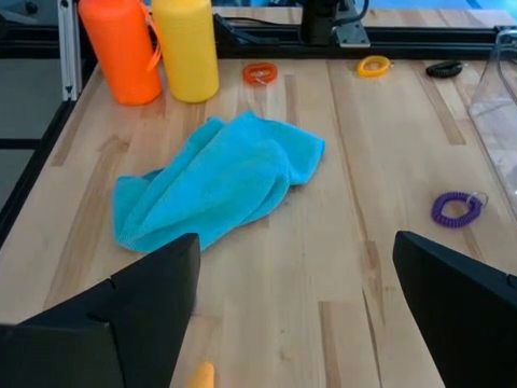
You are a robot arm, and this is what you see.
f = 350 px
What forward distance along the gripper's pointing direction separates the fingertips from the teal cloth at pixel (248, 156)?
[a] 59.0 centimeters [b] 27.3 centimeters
b
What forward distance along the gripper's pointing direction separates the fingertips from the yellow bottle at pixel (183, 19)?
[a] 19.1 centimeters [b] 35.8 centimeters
b
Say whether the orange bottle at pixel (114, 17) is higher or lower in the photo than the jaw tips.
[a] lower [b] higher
b
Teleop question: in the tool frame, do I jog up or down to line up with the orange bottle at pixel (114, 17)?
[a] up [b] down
a
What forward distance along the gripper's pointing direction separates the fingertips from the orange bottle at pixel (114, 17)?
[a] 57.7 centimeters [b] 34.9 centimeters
b
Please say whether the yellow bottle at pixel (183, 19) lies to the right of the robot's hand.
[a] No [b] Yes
a
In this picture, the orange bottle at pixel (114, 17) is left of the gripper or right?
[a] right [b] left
b
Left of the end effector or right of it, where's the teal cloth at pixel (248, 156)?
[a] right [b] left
b
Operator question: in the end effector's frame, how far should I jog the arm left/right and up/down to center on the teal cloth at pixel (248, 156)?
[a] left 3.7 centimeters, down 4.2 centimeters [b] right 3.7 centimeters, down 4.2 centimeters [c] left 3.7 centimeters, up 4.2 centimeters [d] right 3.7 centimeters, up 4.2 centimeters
a
